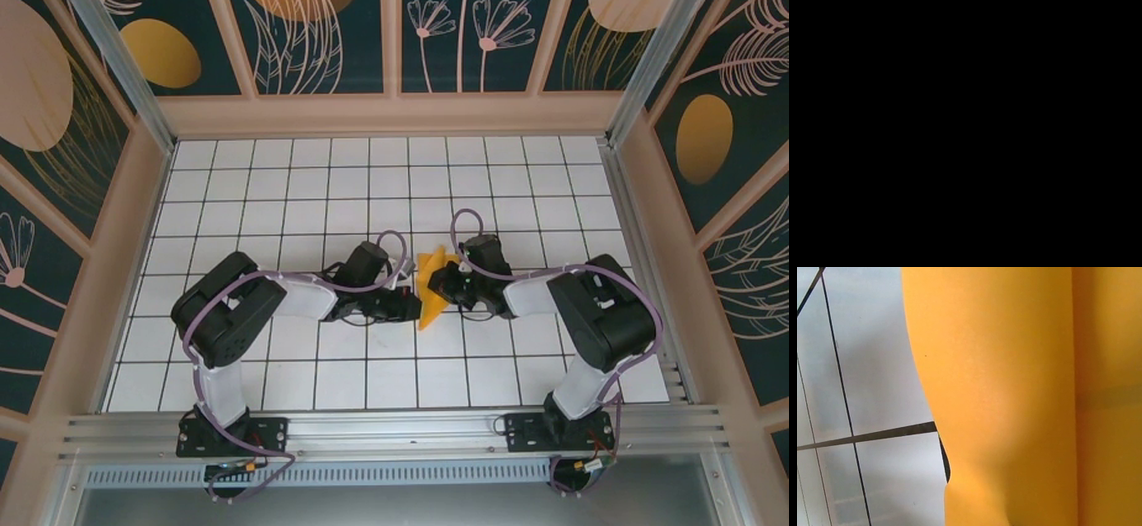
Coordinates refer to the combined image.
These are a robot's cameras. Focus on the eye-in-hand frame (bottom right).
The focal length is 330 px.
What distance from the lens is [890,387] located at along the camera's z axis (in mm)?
150

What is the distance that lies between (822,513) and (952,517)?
235 millimetres

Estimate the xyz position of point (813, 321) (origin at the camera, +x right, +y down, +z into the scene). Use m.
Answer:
(-0.102, -0.049, 0.233)

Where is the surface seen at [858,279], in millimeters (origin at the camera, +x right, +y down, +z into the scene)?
(-51, -54, 163)

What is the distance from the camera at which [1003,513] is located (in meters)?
0.09

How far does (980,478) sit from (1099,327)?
5.2cm

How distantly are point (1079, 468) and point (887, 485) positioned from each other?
11.9cm

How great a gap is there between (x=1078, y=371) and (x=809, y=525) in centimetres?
37.4

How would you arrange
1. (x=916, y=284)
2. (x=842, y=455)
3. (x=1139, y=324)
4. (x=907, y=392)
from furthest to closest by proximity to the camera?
(x=842, y=455), (x=907, y=392), (x=916, y=284), (x=1139, y=324)

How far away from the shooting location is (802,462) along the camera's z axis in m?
0.33

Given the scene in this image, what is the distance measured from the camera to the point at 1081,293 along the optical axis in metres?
0.07

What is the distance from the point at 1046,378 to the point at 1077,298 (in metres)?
0.02

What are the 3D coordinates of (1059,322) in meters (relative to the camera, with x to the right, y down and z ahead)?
(0.020, -0.016, 0.071)

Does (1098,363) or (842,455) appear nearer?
(1098,363)

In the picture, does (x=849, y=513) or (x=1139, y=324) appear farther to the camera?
(x=849, y=513)

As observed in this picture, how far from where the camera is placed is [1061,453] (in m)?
0.07

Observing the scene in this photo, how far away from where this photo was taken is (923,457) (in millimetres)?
134

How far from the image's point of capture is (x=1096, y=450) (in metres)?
0.07

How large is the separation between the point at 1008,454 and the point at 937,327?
4.2 centimetres

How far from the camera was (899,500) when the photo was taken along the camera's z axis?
159 millimetres

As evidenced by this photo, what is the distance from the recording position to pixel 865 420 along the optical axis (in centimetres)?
18.0

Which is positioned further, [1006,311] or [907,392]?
[907,392]

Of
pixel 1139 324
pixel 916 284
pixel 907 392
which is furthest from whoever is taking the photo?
pixel 907 392
